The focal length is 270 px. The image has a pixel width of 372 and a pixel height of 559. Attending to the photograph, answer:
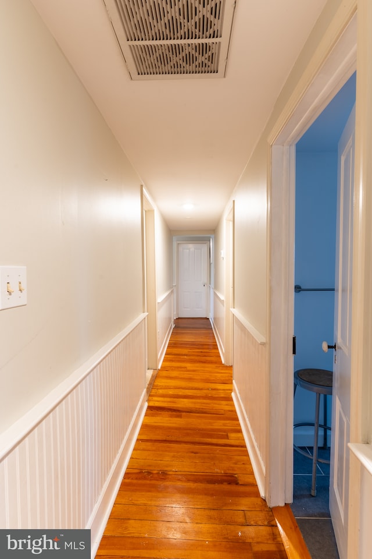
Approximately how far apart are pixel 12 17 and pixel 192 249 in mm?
6388

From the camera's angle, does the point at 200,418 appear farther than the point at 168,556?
Yes

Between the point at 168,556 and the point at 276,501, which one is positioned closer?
the point at 168,556

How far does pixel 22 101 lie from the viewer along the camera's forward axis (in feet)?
2.70

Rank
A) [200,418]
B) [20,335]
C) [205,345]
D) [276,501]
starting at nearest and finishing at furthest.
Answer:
[20,335]
[276,501]
[200,418]
[205,345]

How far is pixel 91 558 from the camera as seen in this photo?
1.24 m

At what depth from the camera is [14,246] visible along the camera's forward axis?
2.59ft

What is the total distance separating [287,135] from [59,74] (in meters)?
1.06

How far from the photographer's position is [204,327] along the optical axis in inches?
241

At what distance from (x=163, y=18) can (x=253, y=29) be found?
33 cm

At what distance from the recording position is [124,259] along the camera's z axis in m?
1.93

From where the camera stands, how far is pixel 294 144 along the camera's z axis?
1.43m

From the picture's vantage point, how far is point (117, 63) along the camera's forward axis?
1.14 m

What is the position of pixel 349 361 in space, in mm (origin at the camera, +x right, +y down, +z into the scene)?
(707, 355, 1156)

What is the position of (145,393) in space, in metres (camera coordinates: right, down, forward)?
(-0.40, 1.13, 2.65)

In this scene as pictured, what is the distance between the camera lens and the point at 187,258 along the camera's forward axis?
7.14m

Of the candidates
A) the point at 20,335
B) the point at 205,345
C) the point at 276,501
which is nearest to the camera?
the point at 20,335

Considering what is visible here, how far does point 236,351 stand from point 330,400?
2.96 ft

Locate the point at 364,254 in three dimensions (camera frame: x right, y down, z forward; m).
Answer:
(0.44, -0.06, 0.66)

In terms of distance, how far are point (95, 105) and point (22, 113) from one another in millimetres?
719

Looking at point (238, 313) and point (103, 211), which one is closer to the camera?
point (103, 211)

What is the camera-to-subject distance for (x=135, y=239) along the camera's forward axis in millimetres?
2279

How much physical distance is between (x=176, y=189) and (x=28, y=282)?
2.34 m
